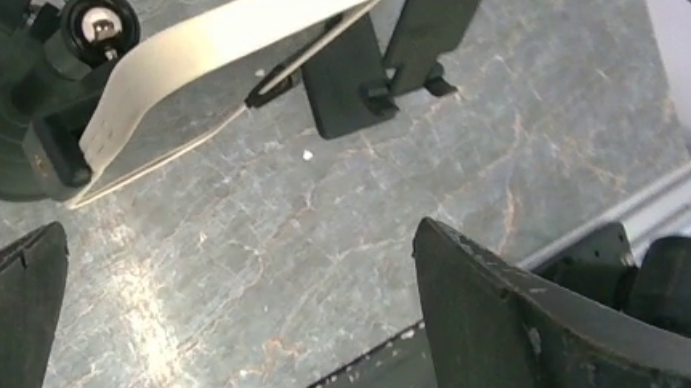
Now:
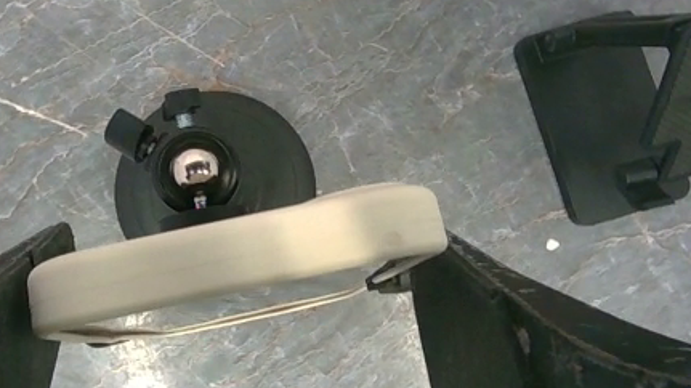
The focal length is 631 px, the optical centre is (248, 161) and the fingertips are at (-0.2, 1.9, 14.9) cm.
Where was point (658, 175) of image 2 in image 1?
[388, 91]
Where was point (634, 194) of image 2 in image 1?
[373, 104]
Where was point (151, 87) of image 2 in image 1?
out of view
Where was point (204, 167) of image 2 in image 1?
[109, 25]
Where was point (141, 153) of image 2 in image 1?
[23, 22]
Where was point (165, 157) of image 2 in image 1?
[77, 14]
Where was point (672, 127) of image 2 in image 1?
[402, 52]
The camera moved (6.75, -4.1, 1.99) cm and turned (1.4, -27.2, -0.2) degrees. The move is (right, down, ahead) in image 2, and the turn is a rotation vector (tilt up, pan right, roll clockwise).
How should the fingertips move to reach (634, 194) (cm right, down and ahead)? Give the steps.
Match in image 1: (373, 104)
Lens distortion: small
With the camera's turn undone = (373, 104) rotated by (-1.4, 27.2, 0.2) degrees = (748, 109)
Disparity in x = 748 - 634 = 114 px
Pixels from centre = 748 - 248 = 500 px
Depth = (focal length * move right - pixels from centre * move ahead) / disparity = (631 * 6.75 - 500 * 1.99) / 114 = (4259.25 - 995) / 114 = 3264.25 / 114 = 28.6 cm
Right of the camera ≈ 17.7 cm
Down from the camera ≈ 1.5 cm
From the fingertips = (right, down, depth) - fingertips = (17.7, 1.5, 28.6) - (-0.2, 1.9, 14.9) = (17.9, -0.4, 13.7) cm
Between the fingers? no
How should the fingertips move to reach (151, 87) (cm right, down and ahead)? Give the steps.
Match in image 1: out of view, so can't triangulate
Depth ≈ 36.7 cm
Right of the camera = (x - centre x) * depth / focal length = (151 - 248) * 36.7 / 631 = -5.6 cm
Down from the camera = (y - centre y) * depth / focal length = (87 - 161) * 36.7 / 631 = -4.3 cm
From the fingertips = (right, down, depth) - fingertips = (-5.6, -4.3, 36.7) - (-0.2, 1.9, 14.9) = (-5.4, -6.2, 21.8) cm
Between the fingers? no
